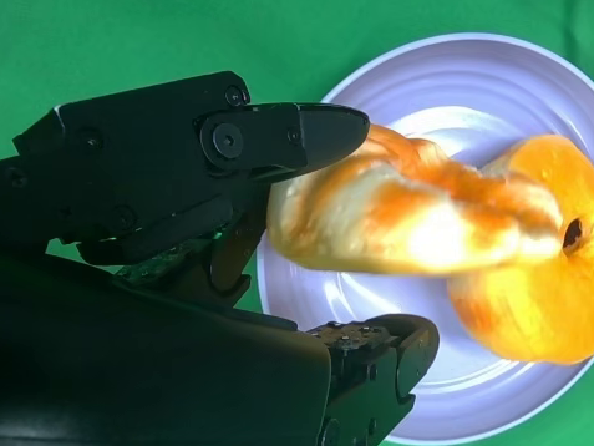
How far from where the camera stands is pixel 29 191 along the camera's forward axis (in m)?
0.07

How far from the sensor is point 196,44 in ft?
0.67

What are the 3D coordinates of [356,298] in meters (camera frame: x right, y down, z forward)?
(0.026, 0.033, 0.208)

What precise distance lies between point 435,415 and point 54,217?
215 mm

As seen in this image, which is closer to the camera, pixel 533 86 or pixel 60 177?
pixel 60 177

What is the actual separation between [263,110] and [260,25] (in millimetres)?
132

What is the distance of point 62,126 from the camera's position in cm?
7.0

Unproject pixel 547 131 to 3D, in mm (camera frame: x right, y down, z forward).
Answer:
(118, -43, 219)

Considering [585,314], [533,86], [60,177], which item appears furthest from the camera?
[533,86]

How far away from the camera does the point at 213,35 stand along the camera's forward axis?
8.01 inches

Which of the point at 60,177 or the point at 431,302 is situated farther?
the point at 431,302

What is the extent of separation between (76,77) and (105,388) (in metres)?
0.17

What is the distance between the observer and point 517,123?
8.60 inches

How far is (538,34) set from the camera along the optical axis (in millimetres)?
225

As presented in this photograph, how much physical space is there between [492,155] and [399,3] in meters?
0.08

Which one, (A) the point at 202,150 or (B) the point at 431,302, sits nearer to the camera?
(A) the point at 202,150

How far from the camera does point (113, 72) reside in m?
0.20

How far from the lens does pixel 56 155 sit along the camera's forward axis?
2.75 inches

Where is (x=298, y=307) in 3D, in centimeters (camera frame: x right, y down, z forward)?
(0.1, 3.5, 20.0)

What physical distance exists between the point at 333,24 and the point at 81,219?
0.555 ft

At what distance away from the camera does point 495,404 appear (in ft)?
0.77

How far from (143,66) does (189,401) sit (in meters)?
0.17

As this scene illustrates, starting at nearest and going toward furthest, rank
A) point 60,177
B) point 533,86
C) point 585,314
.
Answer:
point 60,177 < point 585,314 < point 533,86
